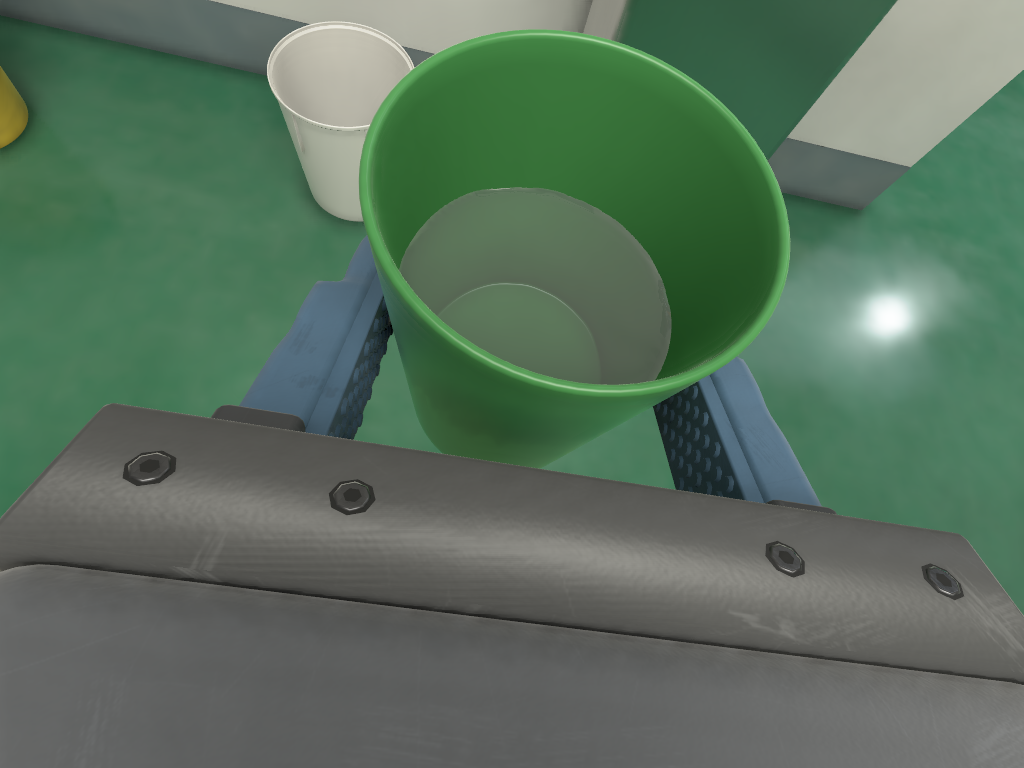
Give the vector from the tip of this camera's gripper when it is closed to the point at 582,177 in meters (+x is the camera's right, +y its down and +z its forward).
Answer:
(0.012, -0.025, -0.017)

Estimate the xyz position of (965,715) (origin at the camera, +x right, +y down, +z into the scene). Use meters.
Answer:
(0.044, 0.032, 0.053)

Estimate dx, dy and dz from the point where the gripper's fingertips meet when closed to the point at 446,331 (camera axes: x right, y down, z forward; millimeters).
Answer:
(-14, 17, -72)

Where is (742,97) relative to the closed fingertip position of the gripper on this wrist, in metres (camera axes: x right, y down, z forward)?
(0.320, -0.378, 0.627)

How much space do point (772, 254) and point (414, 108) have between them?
2.70 inches

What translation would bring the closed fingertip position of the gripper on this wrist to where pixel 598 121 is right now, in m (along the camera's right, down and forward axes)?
(0.014, -0.032, -0.031)

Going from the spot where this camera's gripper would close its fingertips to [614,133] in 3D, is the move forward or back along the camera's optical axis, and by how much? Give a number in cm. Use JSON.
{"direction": "back", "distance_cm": 2.9}

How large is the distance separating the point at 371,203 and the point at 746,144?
2.75 inches

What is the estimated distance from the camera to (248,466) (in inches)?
2.36

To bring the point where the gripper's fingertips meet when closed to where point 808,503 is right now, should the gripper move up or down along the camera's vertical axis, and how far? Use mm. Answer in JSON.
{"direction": "down", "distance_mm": 44}

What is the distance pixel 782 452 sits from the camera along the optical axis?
101mm

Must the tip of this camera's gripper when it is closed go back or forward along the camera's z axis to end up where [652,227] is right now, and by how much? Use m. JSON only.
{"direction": "back", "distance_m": 0.019}

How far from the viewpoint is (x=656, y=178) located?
0.12 m

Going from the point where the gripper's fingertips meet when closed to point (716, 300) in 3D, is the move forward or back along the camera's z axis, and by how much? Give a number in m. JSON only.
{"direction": "back", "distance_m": 0.039}

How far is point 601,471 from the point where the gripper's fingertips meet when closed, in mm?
918

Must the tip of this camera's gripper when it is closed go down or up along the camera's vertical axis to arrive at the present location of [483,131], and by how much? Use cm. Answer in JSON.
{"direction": "up", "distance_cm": 3.0}

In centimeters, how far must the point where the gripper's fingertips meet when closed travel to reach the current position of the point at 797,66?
78.9

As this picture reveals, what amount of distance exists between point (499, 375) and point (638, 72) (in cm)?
7.2

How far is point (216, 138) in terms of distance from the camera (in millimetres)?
1157

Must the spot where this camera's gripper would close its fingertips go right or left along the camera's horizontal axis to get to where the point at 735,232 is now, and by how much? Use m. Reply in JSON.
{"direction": "right", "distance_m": 0.040}
